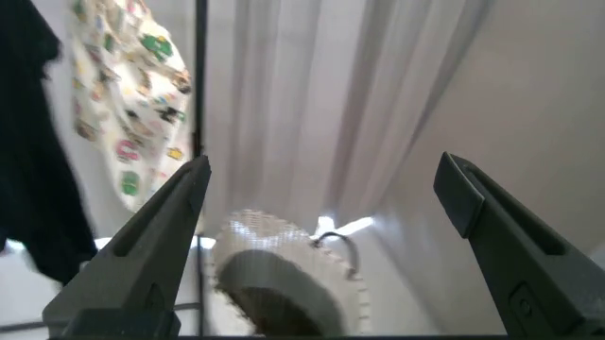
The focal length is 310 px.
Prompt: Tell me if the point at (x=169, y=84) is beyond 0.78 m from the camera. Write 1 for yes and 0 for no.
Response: 0

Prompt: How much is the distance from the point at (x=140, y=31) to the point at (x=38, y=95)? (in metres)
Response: Around 0.245 m

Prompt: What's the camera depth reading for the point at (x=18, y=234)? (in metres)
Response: Around 0.623 m

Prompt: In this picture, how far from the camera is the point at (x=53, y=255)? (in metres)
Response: Around 0.685 m

